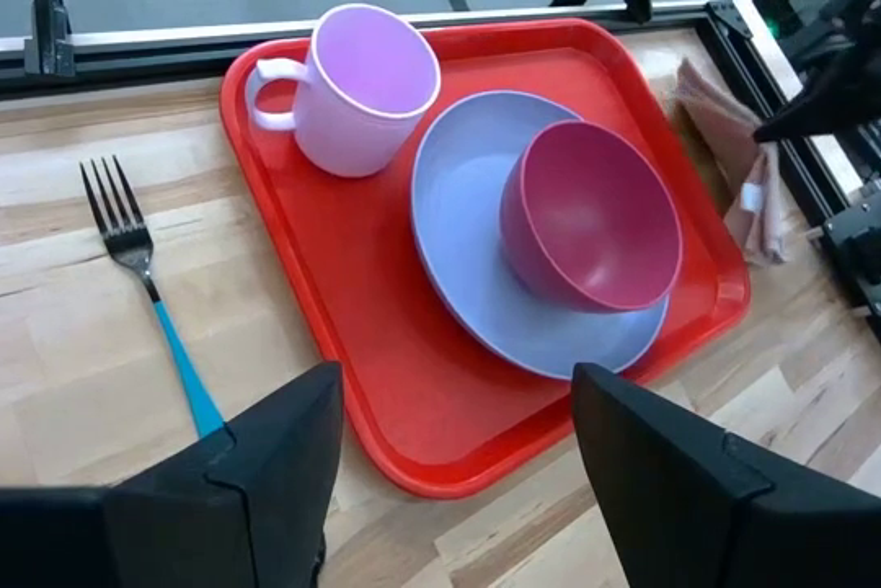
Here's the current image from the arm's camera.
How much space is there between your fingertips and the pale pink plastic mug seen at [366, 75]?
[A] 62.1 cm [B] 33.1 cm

[B] 33.1 cm

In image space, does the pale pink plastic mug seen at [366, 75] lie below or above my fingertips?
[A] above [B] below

[A] above

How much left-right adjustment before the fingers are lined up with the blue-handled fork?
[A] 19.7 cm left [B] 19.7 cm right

[A] 19.7 cm left

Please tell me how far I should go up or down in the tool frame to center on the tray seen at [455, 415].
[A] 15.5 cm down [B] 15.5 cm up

[A] 15.5 cm down

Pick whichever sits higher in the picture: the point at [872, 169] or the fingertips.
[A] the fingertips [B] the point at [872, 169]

[B] the point at [872, 169]

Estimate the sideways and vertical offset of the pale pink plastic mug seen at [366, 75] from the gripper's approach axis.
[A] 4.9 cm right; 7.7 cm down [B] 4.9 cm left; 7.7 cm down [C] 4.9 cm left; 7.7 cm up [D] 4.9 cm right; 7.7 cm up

[C] 4.9 cm left; 7.7 cm up

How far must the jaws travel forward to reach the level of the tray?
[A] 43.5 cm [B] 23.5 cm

[B] 23.5 cm

